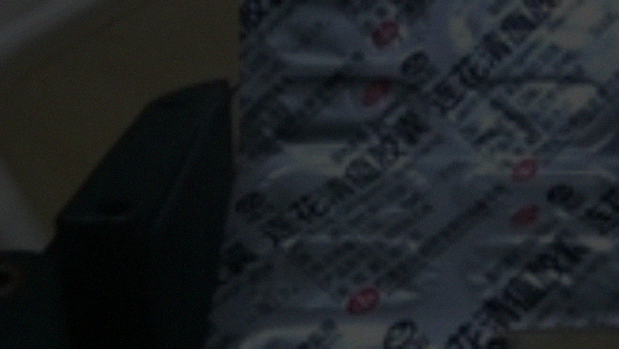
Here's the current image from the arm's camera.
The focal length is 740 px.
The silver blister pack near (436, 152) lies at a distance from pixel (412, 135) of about 4 mm.
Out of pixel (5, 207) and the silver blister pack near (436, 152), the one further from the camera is pixel (5, 207).
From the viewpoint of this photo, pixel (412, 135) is 98 mm away.
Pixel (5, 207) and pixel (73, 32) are 53 mm apart.
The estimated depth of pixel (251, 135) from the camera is 101 mm.
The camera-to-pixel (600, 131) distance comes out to 97 mm.
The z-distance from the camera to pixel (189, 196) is 81 mm.
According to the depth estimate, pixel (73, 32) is 187 mm from the camera.
